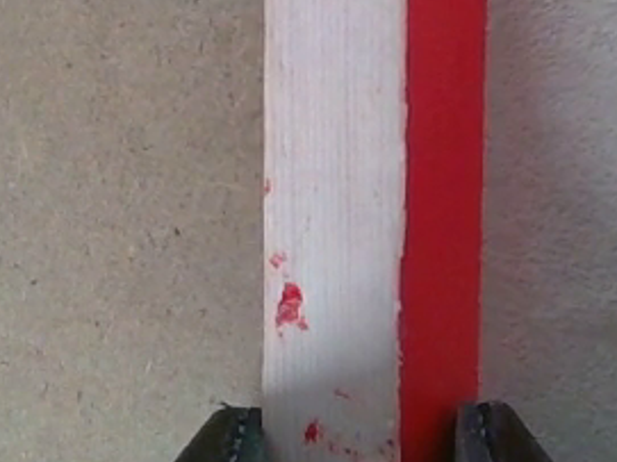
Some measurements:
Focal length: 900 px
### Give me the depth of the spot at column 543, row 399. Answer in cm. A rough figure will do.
9

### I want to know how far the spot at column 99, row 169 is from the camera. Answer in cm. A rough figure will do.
11

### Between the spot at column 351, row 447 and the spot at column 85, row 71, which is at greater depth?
spot at column 85, row 71

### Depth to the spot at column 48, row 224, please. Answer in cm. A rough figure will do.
12

